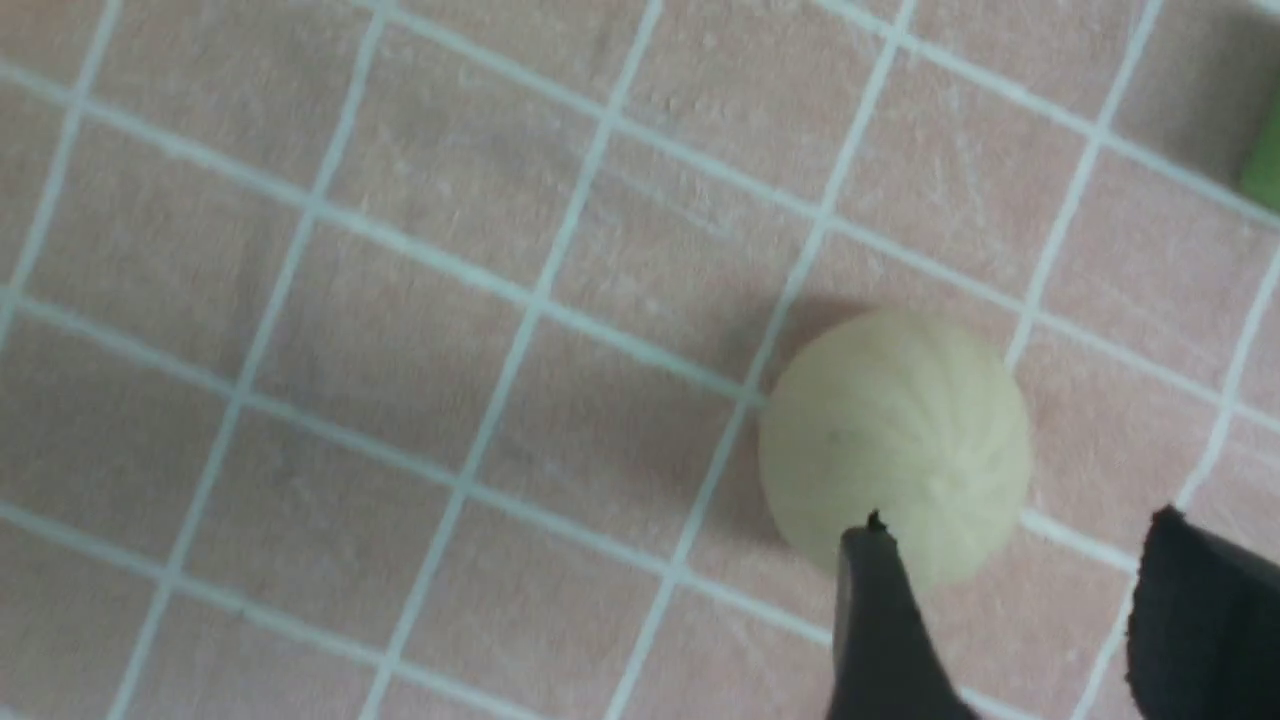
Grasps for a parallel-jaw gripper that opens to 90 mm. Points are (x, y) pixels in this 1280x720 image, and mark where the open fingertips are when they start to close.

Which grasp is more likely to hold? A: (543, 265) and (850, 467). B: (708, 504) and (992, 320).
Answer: B

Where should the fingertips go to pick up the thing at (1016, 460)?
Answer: [[802, 611], [939, 278]]

